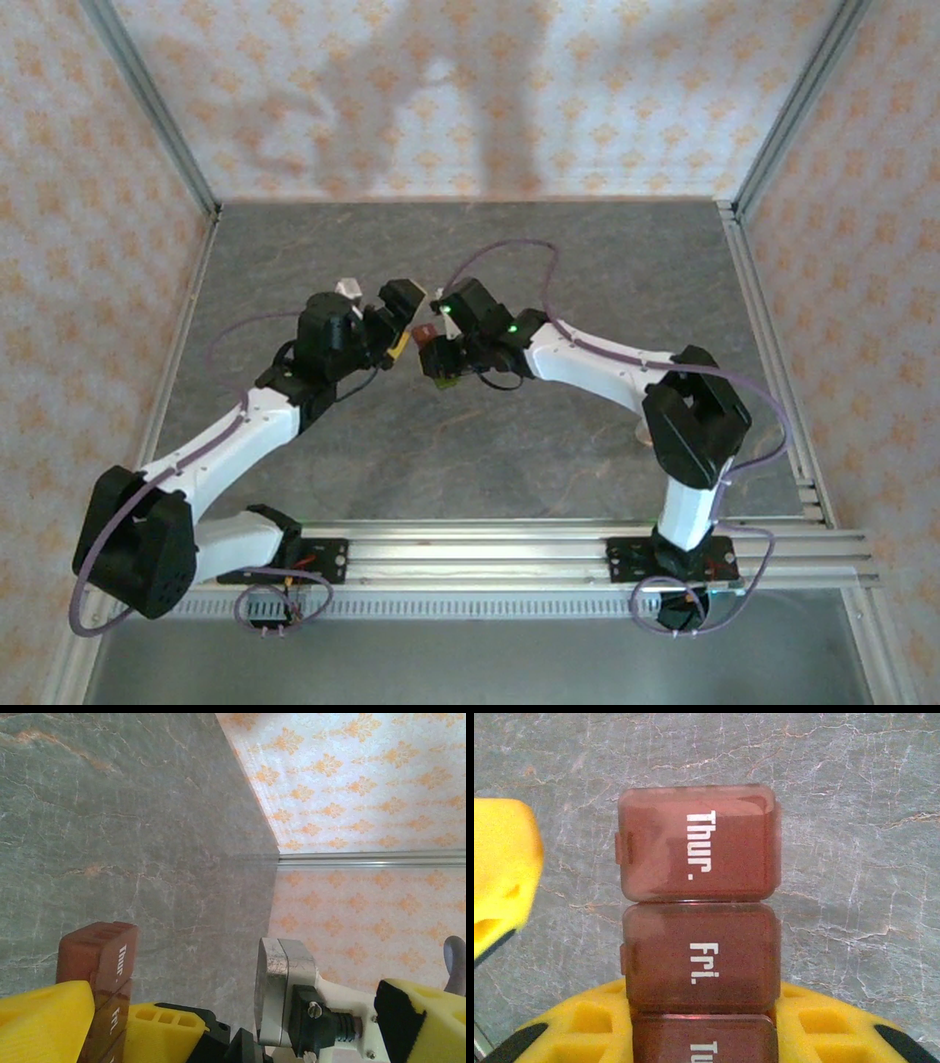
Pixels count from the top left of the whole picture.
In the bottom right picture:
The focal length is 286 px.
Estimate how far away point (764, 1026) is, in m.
0.07
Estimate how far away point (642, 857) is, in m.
0.07
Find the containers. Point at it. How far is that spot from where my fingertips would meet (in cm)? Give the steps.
Where the fingertips would meet: at (711, 992), depth ≈ 9.3 cm
Containers: at (696, 895), depth ≈ 6.9 cm
Forward = object depth − fingertip depth = 6.9 − 9.3 = -2.4 cm
Right of the fingertips ≈ -0.4 cm
Down from the fingertips ≈ -3.3 cm
Distance = √(forward² + right² + down²) = √((-2.4)² + (-0.4)² + (-3.3)²) = 4.1 cm
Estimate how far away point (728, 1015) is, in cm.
7.1
